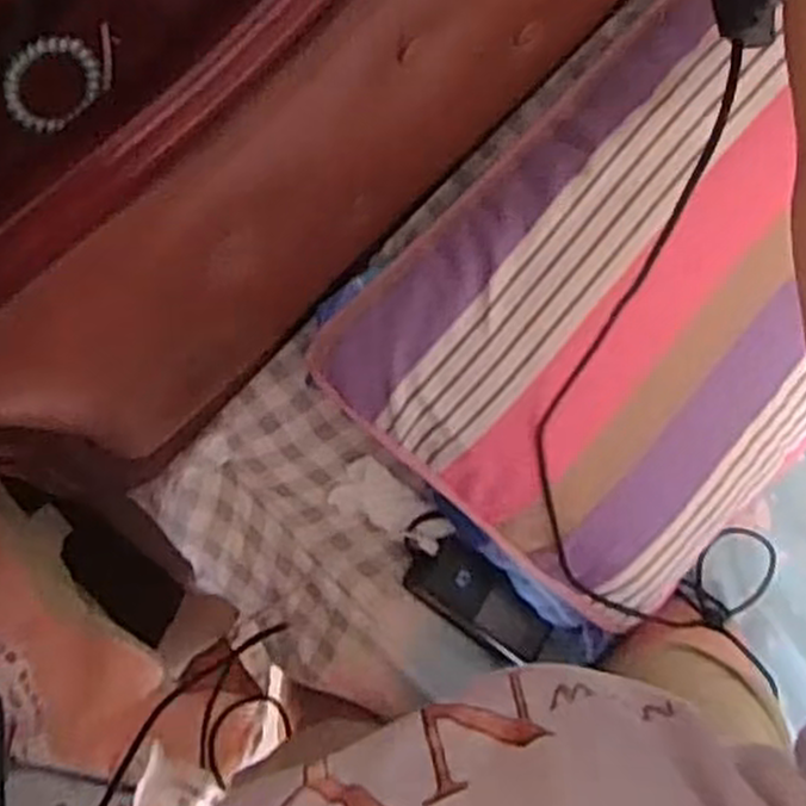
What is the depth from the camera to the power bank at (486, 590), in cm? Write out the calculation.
Edge pixels: (407, 541), (543, 651)
True size parallel to the image plane ≈ 15.1 cm
Size in the image = √((543 − 407)² + (651 − 541)²) = 175 px
Focal length ≈ 930 px
Distance from the camera = focal length × true size ÷ size in the image = 930 × 15.1 ÷ 175 = 80.2 cm
